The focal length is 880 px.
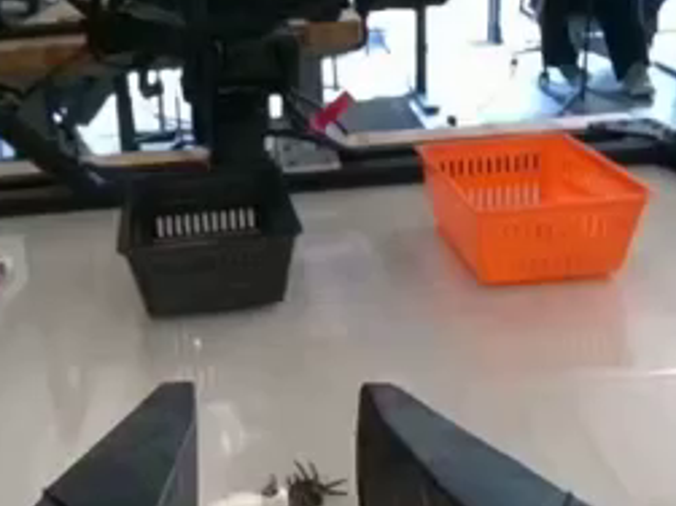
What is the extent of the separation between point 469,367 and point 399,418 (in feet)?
1.27

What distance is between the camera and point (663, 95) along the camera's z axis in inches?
144.45

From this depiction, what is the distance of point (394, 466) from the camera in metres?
0.09

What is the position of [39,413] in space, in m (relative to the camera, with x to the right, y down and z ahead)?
(-0.156, 0.084, 0.439)

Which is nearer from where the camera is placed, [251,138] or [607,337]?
[607,337]

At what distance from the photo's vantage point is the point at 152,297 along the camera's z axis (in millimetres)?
526

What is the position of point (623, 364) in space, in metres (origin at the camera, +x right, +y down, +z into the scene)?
(0.145, 0.058, 0.473)

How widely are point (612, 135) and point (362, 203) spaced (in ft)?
0.81

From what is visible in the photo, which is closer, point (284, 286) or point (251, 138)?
point (284, 286)

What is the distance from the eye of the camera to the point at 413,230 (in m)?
0.67

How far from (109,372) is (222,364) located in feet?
0.21

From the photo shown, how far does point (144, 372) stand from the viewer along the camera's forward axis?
47.6 centimetres

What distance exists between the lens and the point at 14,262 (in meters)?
0.63

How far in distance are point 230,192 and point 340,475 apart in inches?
12.37

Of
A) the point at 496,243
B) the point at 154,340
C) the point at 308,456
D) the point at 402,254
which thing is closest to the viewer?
the point at 308,456

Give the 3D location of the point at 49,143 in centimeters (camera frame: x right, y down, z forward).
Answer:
(-24.4, -9.3, 72.3)

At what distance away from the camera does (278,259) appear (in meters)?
0.53

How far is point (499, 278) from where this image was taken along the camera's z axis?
56.3 cm

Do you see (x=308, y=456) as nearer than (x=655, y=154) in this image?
Yes

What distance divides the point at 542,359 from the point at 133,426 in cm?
41.3

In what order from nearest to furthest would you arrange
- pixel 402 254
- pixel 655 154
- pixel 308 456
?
1. pixel 308 456
2. pixel 402 254
3. pixel 655 154

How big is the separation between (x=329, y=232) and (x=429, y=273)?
0.10 m

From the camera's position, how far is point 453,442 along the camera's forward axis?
0.297 feet
